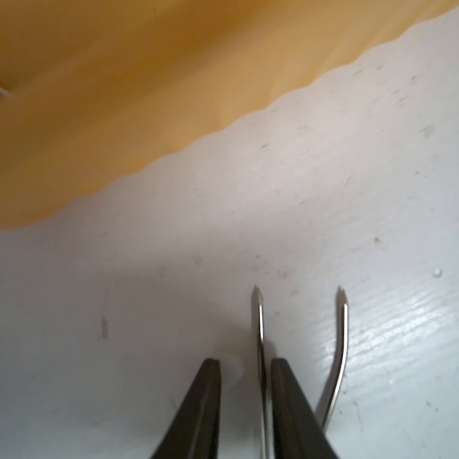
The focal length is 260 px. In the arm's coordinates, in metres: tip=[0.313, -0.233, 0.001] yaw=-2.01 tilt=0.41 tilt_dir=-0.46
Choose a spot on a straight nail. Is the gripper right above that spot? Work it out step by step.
Straight nail: pixel (259, 326)
Where the gripper would land: (247, 370)
Offset right in the image ≈ 0.004 m
Offset up in the image ≈ 0.019 m
Image right, in the arm's axes = (cos(yaw), sin(yaw)) = (cos(-2.01), sin(-2.01)) = (-0.425, -0.905)
Image up, in the arm's axes = (-sin(yaw), cos(yaw)) = (0.905, -0.425)
Move = offset right × image right + offset up × image up = 0.004 × (-0.425, -0.905) + 0.019 × (0.905, -0.425) = (0.015, -0.012) m
Goal = tip + move = (0.313, -0.233) + (0.015, -0.012) = (0.328, -0.245) m
Length of the move = √(0.015² + (-0.012)²) = 0.019 m
Lined up (within 0.02 m)? 0.019 < 0.02, so yes
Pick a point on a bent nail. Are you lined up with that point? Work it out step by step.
Bent nail: pixel (341, 350)
Where the gripper would land: (247, 370)
Offset right in the image ≈ 0.032 m
Offset up in the image ≈ 0.010 m
Image right, in the arm's axes = (cos(yaw), sin(yaw)) = (cos(-2.01), sin(-2.01)) = (-0.425, -0.905)
Image up, in the arm's axes = (-sin(yaw), cos(yaw)) = (0.905, -0.425)
Move = offset right × image right + offset up × image up = 0.032 × (-0.425, -0.905) + 0.010 × (0.905, -0.425) = (-0.005, -0.033) m
Goal = tip + move = (0.313, -0.233) + (-0.005, -0.033) = (0.308, -0.266) m
Length of the move = √((-0.005)² + (-0.033)²) = 0.033 m
Lined up (within 0.02 m)? 0.033 ≥ 0.02, so no
